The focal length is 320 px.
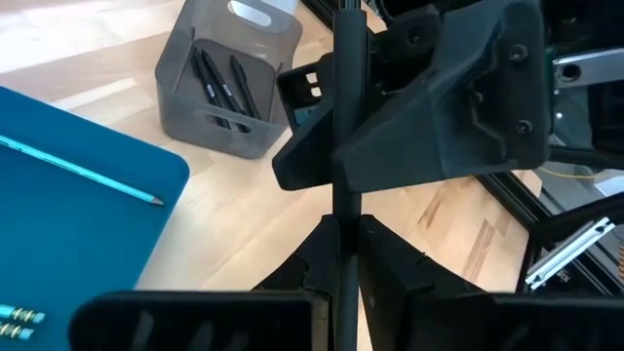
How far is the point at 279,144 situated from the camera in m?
0.416

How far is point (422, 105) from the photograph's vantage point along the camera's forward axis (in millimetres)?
98

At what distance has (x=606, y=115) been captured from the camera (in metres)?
0.111

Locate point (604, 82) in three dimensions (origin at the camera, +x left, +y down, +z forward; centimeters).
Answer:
(-10.0, -3.3, 10.7)

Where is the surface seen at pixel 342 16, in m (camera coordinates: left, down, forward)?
(-0.008, -0.049, 0.094)

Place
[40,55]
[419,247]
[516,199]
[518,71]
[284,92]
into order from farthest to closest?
[516,199], [419,247], [40,55], [284,92], [518,71]

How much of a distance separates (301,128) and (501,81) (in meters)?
0.070

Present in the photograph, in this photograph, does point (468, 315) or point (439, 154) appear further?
point (439, 154)

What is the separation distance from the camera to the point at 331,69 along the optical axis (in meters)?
0.146

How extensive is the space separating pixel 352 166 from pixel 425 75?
0.040 meters

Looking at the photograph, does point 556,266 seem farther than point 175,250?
Yes

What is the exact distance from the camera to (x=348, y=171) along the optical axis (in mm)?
93

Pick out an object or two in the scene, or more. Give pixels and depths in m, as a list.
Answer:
- slim black writing stick (348,116): 0.098 m
- thin light blue pencil (84,171): 0.291 m

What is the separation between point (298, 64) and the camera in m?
0.508

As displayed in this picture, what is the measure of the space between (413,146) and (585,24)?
0.075m

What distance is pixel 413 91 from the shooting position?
9.9 cm

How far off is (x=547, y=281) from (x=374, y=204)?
1.179ft

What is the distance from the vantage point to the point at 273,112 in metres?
0.435
